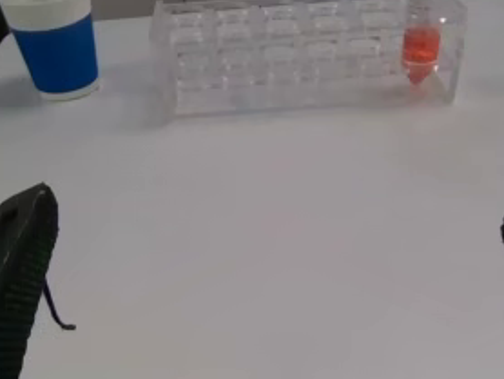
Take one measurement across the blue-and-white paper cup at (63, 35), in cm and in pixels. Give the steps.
True size ≈ 6.3 cm
Opposite edges: (17, 40), (93, 33)
Apparent size = √((93 − 17)² + (40 − 33)²) = 76 px
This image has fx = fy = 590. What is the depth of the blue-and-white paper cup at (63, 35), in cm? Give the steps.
Depth = focal length × true size ÷ apparent size = 590 × 6.3 ÷ 76 = 48.9 cm
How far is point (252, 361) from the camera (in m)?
0.298
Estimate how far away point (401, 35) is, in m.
0.445
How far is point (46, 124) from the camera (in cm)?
49.7
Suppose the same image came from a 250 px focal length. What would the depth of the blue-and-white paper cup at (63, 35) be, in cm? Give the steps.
Depth = focal length × true size ÷ apparent size = 250 × 6.3 ÷ 76 = 20.7 cm
